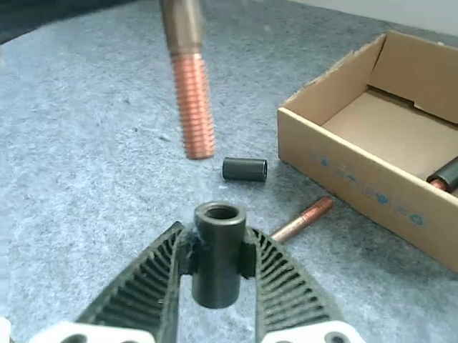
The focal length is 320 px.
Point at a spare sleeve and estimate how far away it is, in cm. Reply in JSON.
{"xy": [245, 169], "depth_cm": 25.4}
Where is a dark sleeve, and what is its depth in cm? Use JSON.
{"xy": [217, 261], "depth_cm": 11.3}
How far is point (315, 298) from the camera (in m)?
0.086
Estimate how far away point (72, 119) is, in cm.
35.1
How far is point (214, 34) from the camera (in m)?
0.456
